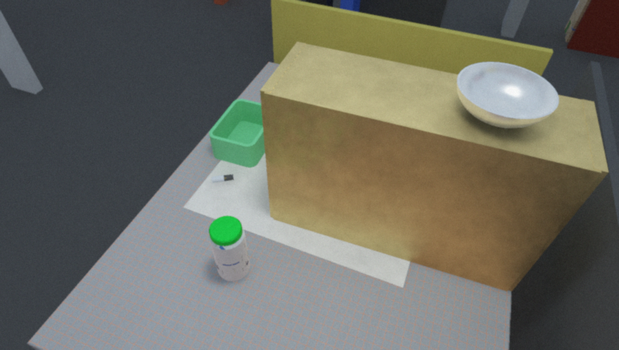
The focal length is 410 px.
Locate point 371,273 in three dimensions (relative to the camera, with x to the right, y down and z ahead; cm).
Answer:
(12.3, 19.4, 79.7)

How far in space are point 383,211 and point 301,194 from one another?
6.30 inches

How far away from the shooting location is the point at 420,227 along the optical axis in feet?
2.407

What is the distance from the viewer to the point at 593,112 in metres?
0.623

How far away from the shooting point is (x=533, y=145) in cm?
56.9

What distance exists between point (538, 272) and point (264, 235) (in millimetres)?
619

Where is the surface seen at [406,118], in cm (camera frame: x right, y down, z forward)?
(14.4, -8.4, 60.4)

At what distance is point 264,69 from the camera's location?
1288 millimetres

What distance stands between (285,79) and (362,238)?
1.158ft

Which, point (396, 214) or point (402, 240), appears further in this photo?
point (402, 240)

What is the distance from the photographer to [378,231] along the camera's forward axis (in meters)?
0.785

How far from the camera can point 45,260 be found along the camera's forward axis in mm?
1611

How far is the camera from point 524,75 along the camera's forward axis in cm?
62.6

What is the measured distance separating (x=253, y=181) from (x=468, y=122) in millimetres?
520

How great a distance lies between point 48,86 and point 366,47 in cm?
209.3

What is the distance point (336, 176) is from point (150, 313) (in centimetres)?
41.7

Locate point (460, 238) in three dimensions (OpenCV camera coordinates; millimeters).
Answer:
(268, 113, 718)

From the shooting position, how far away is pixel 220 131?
1006mm

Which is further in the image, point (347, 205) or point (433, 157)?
point (347, 205)

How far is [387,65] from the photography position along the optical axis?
0.702 m
